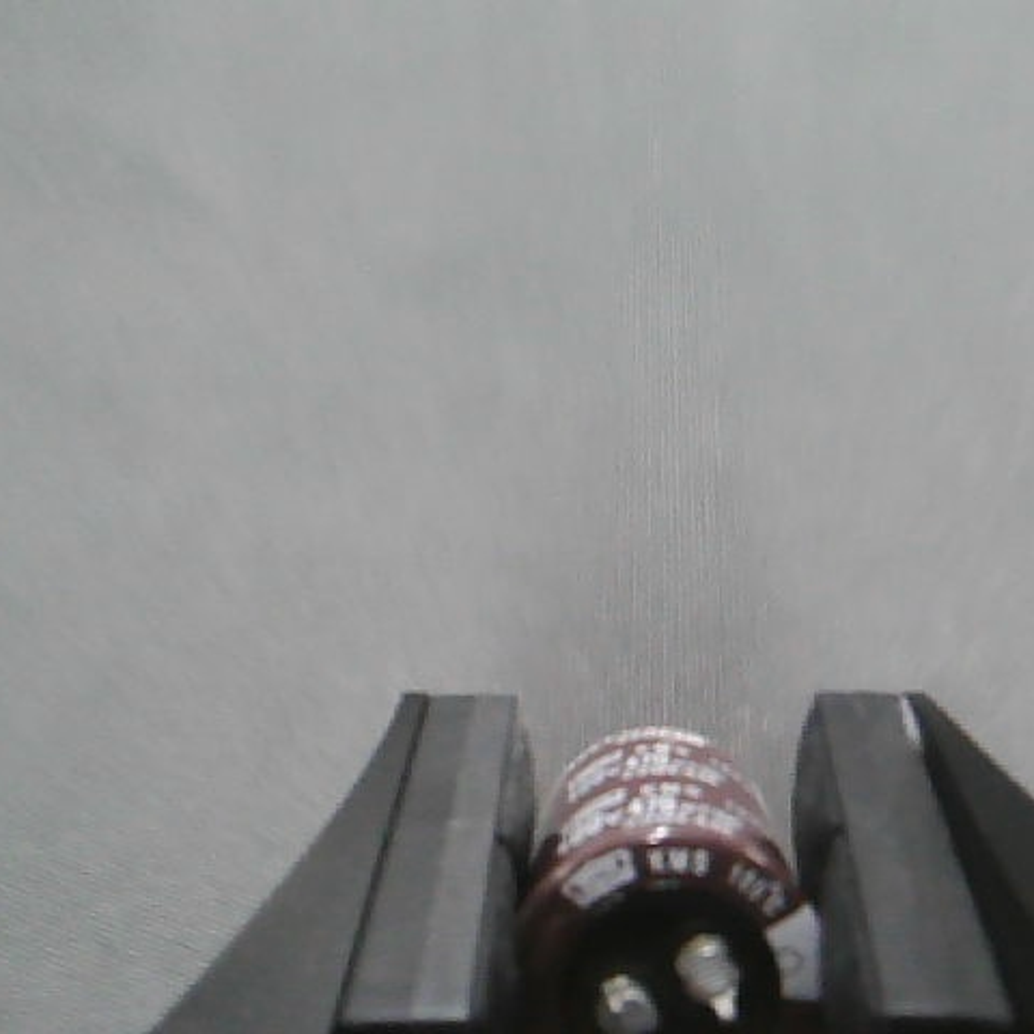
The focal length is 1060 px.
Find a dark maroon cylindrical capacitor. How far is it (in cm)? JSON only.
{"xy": [666, 916], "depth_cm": 9.4}
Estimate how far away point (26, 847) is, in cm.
28.4
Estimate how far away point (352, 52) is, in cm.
51.3
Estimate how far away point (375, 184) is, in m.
0.457
